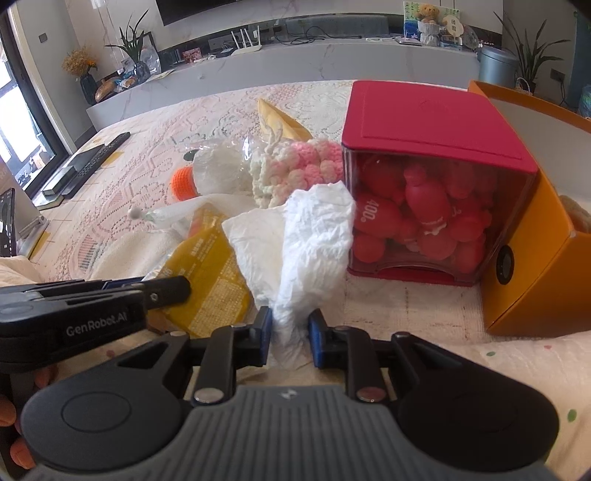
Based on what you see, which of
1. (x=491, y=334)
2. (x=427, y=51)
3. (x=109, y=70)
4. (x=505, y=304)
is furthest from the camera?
(x=109, y=70)

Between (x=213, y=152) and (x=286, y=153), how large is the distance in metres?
0.079

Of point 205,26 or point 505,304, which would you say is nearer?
point 505,304

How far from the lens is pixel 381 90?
17.6 cm

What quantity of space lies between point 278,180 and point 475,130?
0.148m

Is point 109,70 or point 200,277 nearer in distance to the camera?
point 200,277

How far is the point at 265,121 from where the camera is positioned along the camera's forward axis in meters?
0.311

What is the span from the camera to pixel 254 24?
139.9cm

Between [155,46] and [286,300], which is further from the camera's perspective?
[155,46]

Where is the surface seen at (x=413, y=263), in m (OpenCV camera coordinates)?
(0.090, 0.010, 0.193)

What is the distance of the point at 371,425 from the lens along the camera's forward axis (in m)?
0.047

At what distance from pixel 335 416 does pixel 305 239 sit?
0.089m

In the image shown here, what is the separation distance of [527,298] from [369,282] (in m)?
0.124

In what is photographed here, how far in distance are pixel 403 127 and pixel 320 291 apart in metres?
0.103

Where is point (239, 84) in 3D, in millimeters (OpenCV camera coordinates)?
(-348, -1091, 1577)

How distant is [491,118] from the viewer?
0.140 meters

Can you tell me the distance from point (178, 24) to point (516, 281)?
2.330 meters

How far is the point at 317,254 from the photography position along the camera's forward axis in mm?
123

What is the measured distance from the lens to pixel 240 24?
141.4 centimetres

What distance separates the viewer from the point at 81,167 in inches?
18.82

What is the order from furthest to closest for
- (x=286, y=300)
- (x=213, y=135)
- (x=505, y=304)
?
(x=213, y=135)
(x=505, y=304)
(x=286, y=300)

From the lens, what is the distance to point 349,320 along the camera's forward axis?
0.198 meters

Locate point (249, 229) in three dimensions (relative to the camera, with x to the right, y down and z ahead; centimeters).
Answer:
(-2.3, -1.1, 14.9)
